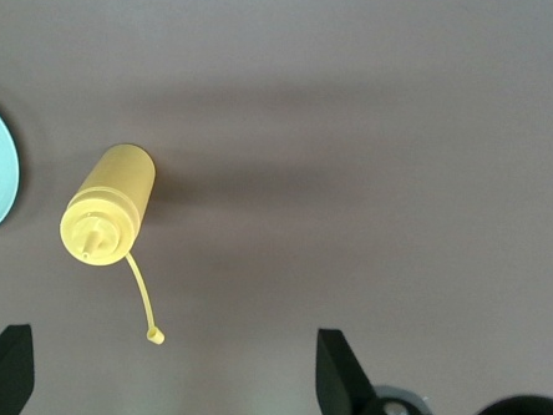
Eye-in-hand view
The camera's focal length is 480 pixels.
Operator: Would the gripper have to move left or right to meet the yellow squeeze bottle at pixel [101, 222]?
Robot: left
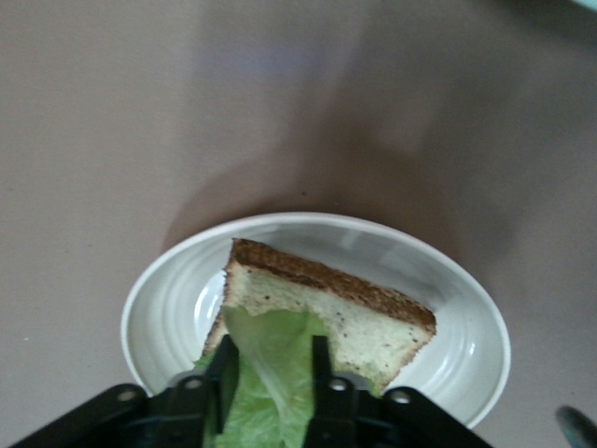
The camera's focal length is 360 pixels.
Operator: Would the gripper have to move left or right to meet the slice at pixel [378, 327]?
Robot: right
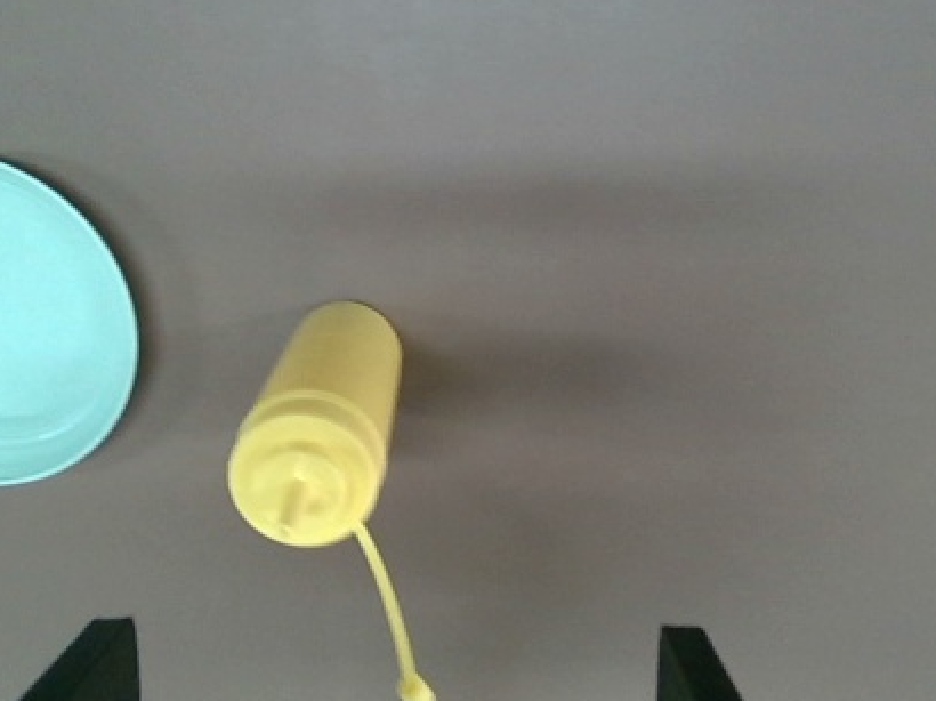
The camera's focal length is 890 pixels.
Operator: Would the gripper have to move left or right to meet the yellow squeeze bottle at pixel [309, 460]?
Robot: left
